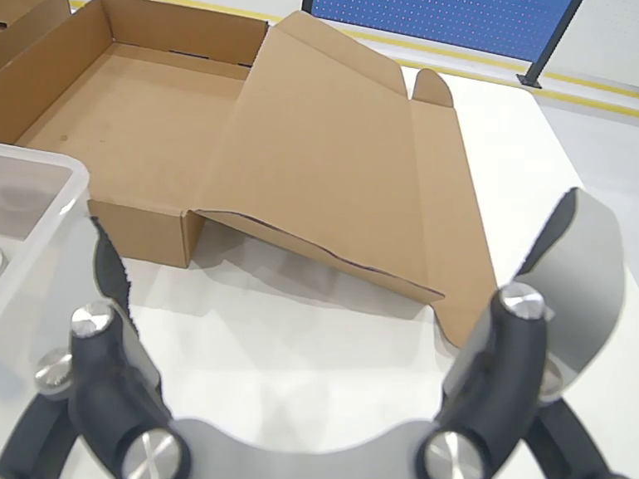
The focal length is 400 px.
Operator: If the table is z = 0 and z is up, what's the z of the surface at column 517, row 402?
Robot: 21.6 centimetres
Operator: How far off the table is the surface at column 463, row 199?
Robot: 0.0 centimetres
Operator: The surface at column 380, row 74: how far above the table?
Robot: 2.0 centimetres
